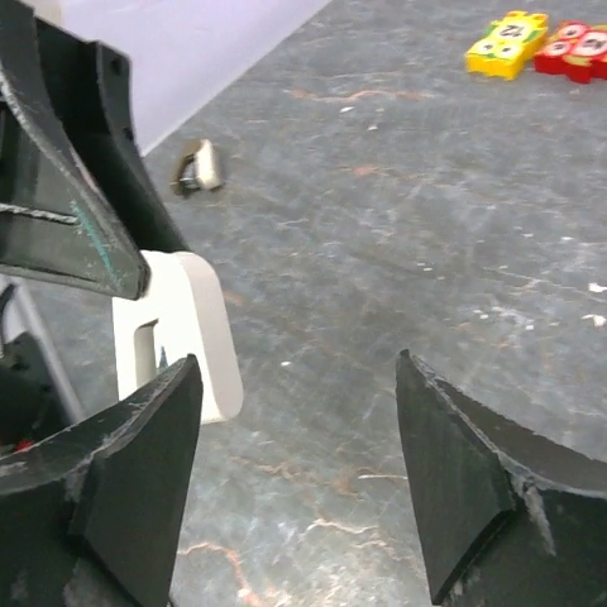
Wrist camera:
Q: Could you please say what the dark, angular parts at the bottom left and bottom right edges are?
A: They appear to be the fingers of a gripper.
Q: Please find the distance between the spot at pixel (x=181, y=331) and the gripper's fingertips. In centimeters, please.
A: 5.9 centimetres
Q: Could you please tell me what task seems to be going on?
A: Handling a small object
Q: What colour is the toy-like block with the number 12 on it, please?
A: The block with the number 12 is yellow.
